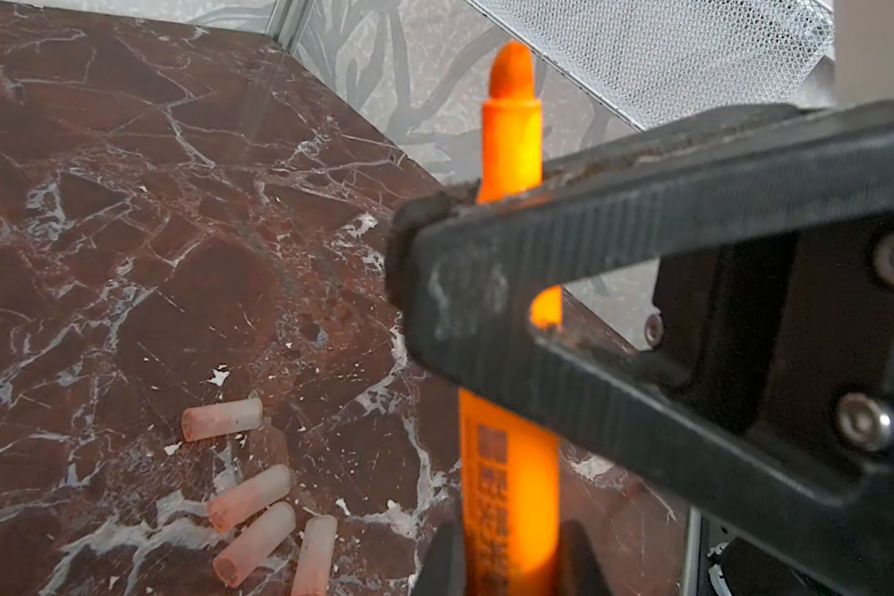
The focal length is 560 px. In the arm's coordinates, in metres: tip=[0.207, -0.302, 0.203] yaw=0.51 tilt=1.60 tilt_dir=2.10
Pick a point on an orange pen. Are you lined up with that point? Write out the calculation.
Orange pen: at (509, 451)
Going straight down, the gripper lands at: (510, 556)
Offset right in the image ≈ -0.014 m
Offset up in the image ≈ -0.006 m (as if seen from straight overhead; perspective puts the point's pixel above the landing spot)
Image right, in the arm's axes = (cos(yaw), sin(yaw)) = (cos(0.51), sin(0.51)) = (0.873, 0.488)
Image up, in the arm's axes = (-sin(yaw), cos(yaw)) = (-0.488, 0.873)
Move = offset right × image right + offset up × image up = -0.014 × (0.873, 0.488) + (-0.006) × (-0.488, 0.873) = (-0.009, -0.012) m
New position = tip + move = (0.207, -0.302) + (-0.009, -0.012) = (0.198, -0.314) m
Length of the move = √((-0.009)² + (-0.012)²) = 0.015 m
Lined up (within 0.02 m)? 0.015 < 0.02, so yes
